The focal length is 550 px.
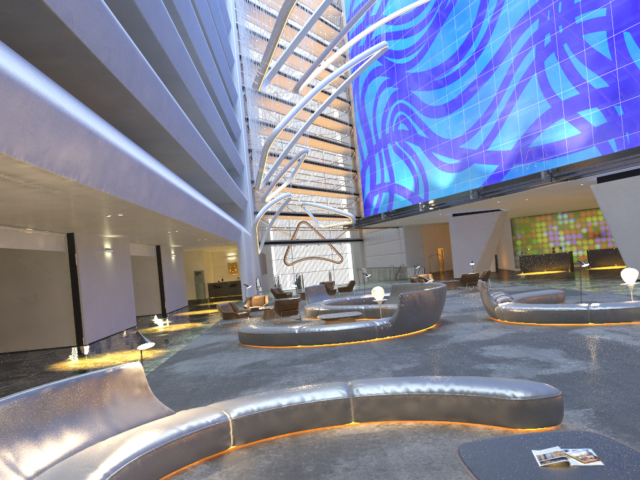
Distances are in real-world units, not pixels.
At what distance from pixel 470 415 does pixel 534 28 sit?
78.1ft

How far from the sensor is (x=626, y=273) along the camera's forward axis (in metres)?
13.6

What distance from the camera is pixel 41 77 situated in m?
7.73

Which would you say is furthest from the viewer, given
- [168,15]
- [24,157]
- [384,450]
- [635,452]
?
[168,15]

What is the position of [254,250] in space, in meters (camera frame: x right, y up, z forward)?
(-4.96, 0.60, 41.64)

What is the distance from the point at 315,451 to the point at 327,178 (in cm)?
5199

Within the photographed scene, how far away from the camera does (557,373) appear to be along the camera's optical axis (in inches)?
303

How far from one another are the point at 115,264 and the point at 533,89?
765 inches

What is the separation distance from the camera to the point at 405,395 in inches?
236

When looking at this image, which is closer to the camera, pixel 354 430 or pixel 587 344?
pixel 354 430

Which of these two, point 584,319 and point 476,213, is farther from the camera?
point 476,213

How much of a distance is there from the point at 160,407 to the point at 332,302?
47.8ft

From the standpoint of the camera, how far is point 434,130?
32.9m

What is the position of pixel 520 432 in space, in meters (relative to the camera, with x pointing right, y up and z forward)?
(1.97, -1.70, 5.42)

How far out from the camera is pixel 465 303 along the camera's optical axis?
18.7m

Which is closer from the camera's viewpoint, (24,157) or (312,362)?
(24,157)

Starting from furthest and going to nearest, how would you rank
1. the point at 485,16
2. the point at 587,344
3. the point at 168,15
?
the point at 485,16
the point at 168,15
the point at 587,344

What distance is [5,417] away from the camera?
4.40 m

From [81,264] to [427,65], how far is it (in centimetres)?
2411

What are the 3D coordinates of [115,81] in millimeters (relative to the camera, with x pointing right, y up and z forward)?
(-5026, 4355, 13602)

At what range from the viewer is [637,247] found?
69.4ft

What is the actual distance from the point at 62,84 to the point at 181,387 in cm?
865

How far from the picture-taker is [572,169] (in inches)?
840
